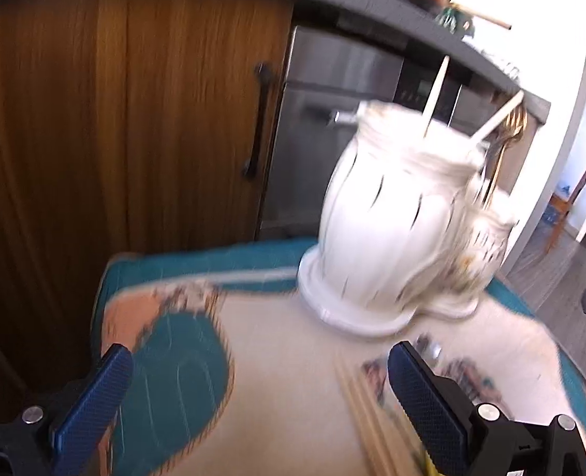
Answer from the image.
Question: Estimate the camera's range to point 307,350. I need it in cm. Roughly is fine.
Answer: Around 21 cm.

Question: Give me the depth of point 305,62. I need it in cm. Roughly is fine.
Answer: Depth: 36 cm.

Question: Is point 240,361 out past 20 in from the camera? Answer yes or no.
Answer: No.

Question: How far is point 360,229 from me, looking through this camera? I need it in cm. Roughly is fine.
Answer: Depth: 18 cm.

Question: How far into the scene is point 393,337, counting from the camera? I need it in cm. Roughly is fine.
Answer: 24 cm.

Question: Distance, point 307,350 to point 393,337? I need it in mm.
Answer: Approximately 76 mm.

